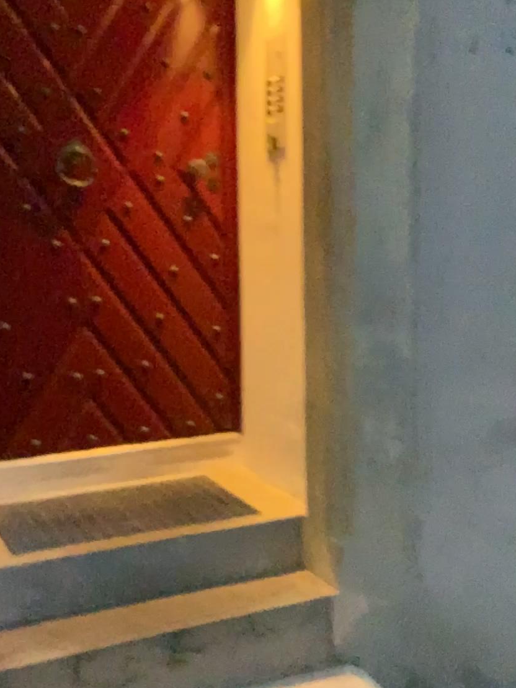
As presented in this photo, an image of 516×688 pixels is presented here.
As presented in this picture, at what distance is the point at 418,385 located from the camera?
3.05 metres

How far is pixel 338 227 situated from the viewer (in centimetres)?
289

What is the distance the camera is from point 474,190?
3061 millimetres

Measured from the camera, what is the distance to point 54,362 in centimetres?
342

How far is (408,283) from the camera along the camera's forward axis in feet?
9.83

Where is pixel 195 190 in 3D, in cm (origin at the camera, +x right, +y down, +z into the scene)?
(-23, -55, 358)

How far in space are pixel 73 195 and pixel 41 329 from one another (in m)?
0.47

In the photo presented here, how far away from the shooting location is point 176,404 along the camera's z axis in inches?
143

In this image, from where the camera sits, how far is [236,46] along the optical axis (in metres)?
3.42

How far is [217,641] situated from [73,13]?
2.07m

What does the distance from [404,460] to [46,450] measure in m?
1.26

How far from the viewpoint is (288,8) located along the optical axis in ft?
10.0

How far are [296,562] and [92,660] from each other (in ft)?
2.34

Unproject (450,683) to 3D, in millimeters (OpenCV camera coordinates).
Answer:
(625, 1101, 3206)

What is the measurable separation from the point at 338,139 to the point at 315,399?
75 centimetres

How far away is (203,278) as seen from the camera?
3.64 m

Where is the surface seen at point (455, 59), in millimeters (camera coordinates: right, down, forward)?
(582, -837, 2986)
